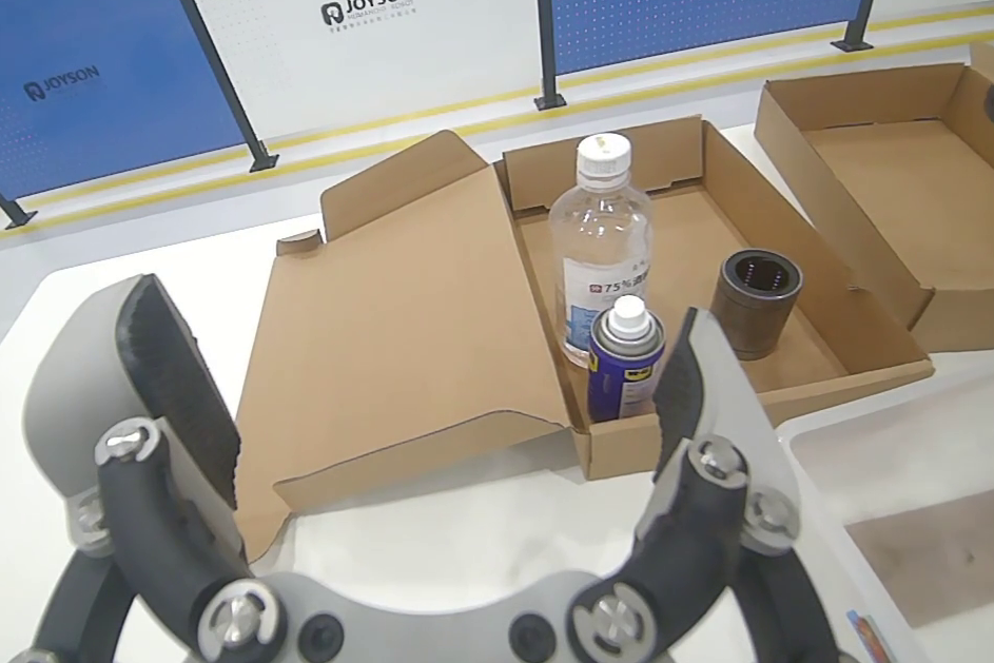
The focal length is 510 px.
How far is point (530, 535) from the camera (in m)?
0.323
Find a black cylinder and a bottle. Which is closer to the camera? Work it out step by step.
Black cylinder: at (757, 281), depth ≈ 35.9 cm
Bottle: at (602, 219), depth ≈ 30.6 cm
Depths: 30.6 < 35.9
Answer: bottle
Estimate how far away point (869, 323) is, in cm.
32.6
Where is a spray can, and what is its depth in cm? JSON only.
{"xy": [626, 335], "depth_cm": 29.3}
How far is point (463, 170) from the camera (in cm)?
52.5
